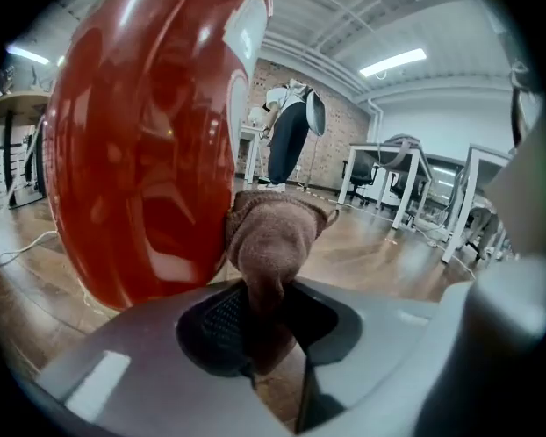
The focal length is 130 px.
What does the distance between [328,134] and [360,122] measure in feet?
3.628

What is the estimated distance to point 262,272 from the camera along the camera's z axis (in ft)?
0.251

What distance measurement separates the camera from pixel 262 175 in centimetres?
226.1

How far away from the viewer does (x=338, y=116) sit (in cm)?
219.6

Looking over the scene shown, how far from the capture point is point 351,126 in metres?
2.376

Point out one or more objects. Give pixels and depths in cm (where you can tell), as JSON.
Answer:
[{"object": "brown cloth", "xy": [271, 233], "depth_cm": 8.3}, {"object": "red fire extinguisher", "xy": [141, 141]}]

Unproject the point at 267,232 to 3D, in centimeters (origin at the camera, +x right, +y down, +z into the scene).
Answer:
(-0.4, 0.9, 8.3)

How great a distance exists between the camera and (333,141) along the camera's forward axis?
2408 mm

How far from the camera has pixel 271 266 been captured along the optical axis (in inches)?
3.01

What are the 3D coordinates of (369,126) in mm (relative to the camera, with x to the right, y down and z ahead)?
(2432, -2304, 2496)

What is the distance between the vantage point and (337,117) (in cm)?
220.1

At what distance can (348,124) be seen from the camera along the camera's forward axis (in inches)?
91.69
